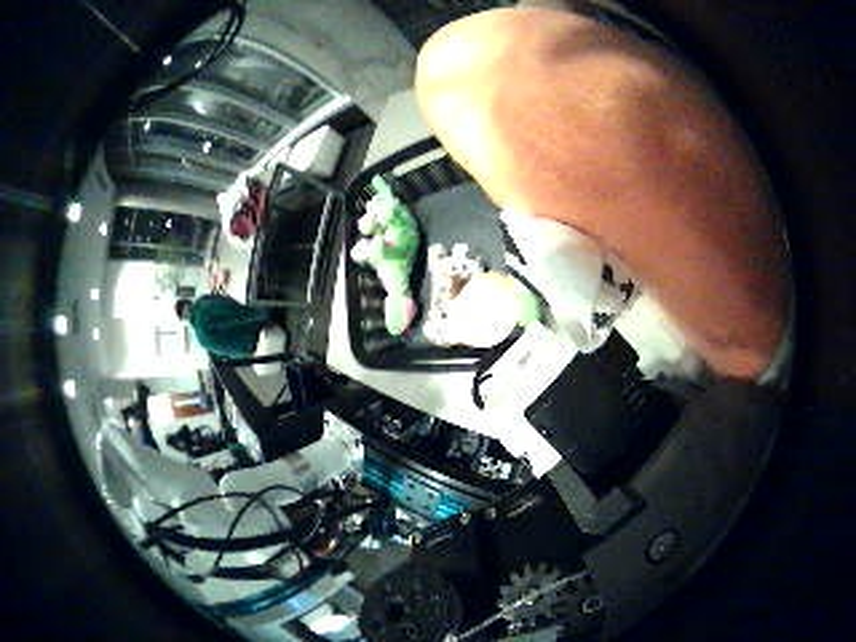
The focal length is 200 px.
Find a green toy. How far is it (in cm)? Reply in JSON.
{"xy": [389, 247], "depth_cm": 31.6}
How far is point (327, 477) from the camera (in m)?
0.351
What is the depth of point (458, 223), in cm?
37.8
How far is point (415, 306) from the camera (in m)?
0.419
